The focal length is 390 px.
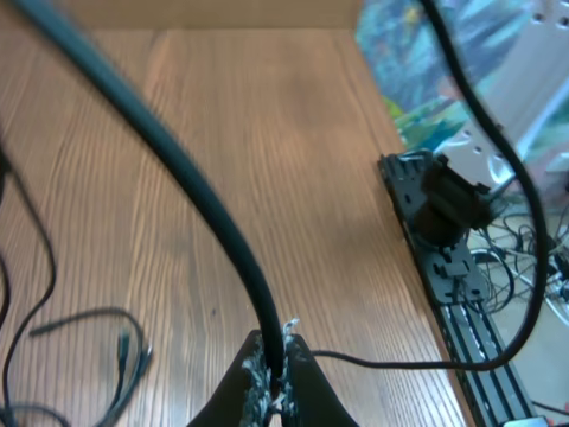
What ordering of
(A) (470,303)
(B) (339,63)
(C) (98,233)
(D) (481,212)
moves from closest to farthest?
(D) (481,212) → (A) (470,303) → (C) (98,233) → (B) (339,63)

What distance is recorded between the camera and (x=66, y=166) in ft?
1.851

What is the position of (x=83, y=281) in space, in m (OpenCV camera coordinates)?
(-0.243, 0.082, 0.463)

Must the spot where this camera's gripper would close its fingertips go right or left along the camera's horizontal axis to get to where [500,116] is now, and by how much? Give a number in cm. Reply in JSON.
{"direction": "right", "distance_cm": 17.8}

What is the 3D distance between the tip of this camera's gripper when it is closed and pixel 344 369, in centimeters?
36.6

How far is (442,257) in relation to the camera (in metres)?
0.489

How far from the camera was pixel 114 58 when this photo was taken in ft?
2.377

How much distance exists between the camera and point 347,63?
771mm

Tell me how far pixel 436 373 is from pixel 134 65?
70.3 cm

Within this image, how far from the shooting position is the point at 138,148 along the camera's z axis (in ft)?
1.953

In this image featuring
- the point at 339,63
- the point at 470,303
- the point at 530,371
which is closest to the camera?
the point at 470,303

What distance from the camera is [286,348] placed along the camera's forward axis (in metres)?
0.085

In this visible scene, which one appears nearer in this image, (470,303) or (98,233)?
(470,303)

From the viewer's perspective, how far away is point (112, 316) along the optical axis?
0.441 m

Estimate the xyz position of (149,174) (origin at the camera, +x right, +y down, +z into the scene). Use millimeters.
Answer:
(-199, -57, 567)

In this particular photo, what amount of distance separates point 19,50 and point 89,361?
0.633 metres

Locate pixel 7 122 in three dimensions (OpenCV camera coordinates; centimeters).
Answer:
(-44.4, -14.5, 60.9)

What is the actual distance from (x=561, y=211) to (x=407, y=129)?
1093 millimetres

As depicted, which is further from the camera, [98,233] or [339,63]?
[339,63]

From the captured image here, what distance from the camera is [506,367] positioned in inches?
16.91

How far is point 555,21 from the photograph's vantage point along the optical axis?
0.831 feet

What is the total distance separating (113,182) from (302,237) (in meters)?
0.285

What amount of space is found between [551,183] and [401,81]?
0.984 m

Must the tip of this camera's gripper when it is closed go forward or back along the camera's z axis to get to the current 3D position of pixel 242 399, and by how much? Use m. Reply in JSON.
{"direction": "back", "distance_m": 0.032}

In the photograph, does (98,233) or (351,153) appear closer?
(98,233)

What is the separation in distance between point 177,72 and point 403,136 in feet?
2.368

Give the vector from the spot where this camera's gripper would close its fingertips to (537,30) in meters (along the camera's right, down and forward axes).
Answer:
(0.176, -0.160, 0.169)
